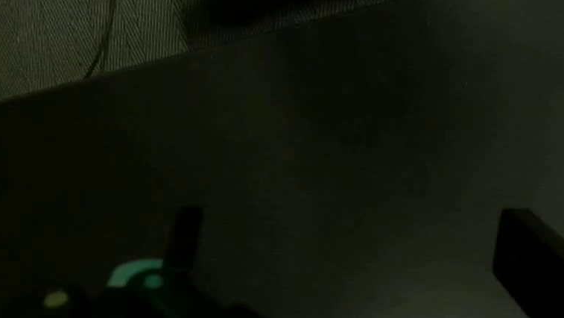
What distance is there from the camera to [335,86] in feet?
1.324

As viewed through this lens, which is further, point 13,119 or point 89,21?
point 89,21

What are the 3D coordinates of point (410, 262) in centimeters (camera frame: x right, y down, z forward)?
(9.4, 7.6, 41.0)

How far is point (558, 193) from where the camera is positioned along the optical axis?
1.255 feet

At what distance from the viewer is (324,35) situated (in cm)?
40.1

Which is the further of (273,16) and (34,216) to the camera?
(273,16)

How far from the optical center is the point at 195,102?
0.427 metres

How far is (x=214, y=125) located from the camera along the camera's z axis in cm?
42.7

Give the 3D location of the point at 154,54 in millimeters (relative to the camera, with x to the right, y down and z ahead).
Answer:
(-294, -242, 1241)

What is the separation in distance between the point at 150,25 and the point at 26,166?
837 mm

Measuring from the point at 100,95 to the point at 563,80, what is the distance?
1.124ft

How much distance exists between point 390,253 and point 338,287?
4.9cm

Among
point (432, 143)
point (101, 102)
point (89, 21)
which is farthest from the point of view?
point (89, 21)

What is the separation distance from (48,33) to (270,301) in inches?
44.53

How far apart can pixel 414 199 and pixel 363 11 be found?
0.140 meters

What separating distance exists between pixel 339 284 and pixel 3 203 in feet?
0.996

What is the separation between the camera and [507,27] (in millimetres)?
375

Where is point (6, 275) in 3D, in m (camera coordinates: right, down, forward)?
(-0.252, 0.107, 0.487)

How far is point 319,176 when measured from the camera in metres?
0.415

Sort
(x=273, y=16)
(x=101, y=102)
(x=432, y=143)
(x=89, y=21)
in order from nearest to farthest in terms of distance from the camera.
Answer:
1. (x=432, y=143)
2. (x=101, y=102)
3. (x=273, y=16)
4. (x=89, y=21)

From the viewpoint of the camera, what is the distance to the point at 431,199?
1.314 ft

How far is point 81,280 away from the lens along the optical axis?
0.470m

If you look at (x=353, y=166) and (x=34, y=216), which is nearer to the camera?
(x=353, y=166)
